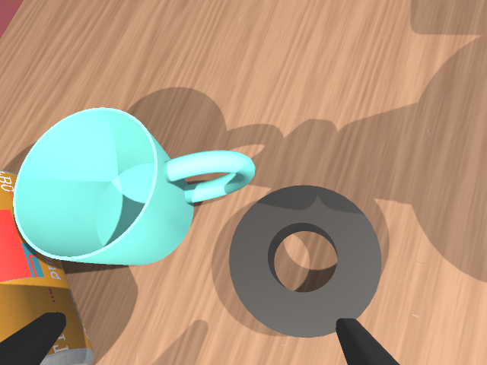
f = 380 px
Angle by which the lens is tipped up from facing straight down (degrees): 24
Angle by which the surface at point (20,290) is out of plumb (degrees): 26
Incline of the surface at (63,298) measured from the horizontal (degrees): 85
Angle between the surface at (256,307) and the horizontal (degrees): 0
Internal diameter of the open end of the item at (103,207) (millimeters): 69
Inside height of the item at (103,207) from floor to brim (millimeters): 55
